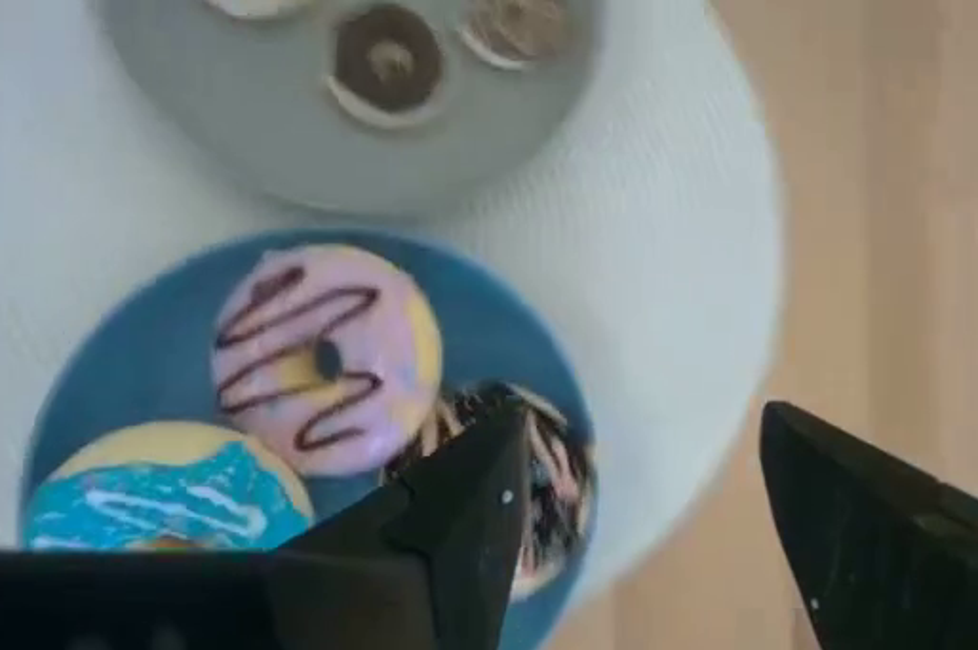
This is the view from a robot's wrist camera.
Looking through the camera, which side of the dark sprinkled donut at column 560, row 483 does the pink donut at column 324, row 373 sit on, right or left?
Left.

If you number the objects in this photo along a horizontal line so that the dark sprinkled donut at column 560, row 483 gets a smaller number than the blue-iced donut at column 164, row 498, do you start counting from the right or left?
Right.

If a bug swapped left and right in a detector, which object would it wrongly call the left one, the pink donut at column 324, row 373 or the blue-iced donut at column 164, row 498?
The pink donut.

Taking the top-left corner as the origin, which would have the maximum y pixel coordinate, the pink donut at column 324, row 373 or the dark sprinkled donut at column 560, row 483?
The dark sprinkled donut.

